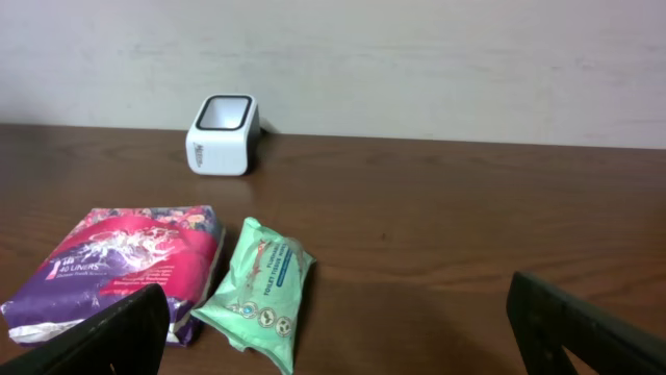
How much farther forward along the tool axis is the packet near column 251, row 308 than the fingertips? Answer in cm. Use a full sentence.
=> Counting only the direction the gripper points, the packet near column 251, row 308 is ahead of the jaw tips by 11.2 centimeters.
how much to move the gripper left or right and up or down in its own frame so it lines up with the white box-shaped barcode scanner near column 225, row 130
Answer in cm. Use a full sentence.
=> In the gripper frame, pointing the fingers straight at the white box-shaped barcode scanner near column 225, row 130 calls for a shift of 14.7 centimeters left and 5.2 centimeters down.
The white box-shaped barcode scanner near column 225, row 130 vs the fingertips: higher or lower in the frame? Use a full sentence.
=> In the frame, the white box-shaped barcode scanner near column 225, row 130 appears higher than the fingertips.
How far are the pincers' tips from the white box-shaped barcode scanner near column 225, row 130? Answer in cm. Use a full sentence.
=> The white box-shaped barcode scanner near column 225, row 130 is located 41.1 centimeters from the end effector's fingertips.
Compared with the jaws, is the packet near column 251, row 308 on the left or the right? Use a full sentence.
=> For alignment with the packet near column 251, row 308, the direction of travel is left.
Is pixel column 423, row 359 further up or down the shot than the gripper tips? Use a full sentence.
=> Pixel column 423, row 359 is further down in the shot.
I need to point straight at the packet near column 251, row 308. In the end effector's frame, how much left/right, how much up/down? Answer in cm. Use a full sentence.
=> Aligning the claw with the packet near column 251, row 308 in the gripper's frame takes 5.7 centimeters left and 11.0 centimeters down.
